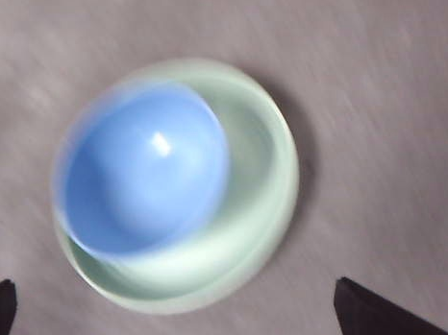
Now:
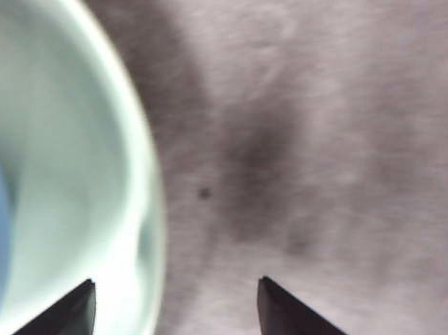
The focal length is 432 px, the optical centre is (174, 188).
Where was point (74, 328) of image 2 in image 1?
on the gripper
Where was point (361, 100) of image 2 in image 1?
[378, 127]
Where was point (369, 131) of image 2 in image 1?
[383, 139]
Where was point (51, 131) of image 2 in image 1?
[238, 151]
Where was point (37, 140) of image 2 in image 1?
[231, 156]
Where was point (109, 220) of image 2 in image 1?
[264, 187]
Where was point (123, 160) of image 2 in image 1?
[272, 160]
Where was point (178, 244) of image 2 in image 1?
[298, 194]
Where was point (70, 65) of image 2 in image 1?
[249, 125]
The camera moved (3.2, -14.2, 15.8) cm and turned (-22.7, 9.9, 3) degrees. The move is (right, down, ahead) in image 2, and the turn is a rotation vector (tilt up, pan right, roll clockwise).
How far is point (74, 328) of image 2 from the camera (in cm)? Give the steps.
Match in image 1: it moves with the camera, so can't triangulate
Depth ≈ 10.1 cm
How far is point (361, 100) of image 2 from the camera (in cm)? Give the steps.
Match in image 1: (378, 127)
Lens distortion: small
With the camera's turn undone = (378, 127) rotated by (22.7, -9.9, -3) degrees = (307, -68)
Parallax in y = -68 − 100 = -168 px
Pixels from centre = -68 − 188 = -256 px
Depth = (focal length × move down − pixels from centre × move ahead) ÷ parallax = (432 × (-14.2) − (-256) × 15.8) ÷ (-168) = (-6134.4 − (-4044.8)) ÷ (-168) = -2089.6 ÷ (-168) = 12.4 cm
